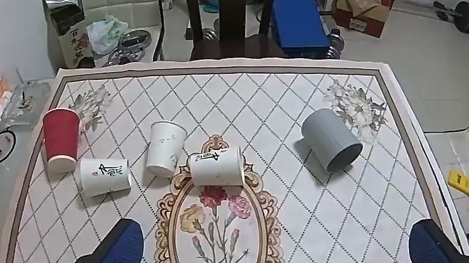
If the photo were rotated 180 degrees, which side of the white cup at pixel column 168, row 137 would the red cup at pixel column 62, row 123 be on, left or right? Right
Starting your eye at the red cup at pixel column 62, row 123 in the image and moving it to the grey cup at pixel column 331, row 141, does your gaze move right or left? Right
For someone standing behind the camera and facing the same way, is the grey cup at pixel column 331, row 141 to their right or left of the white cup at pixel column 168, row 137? Right
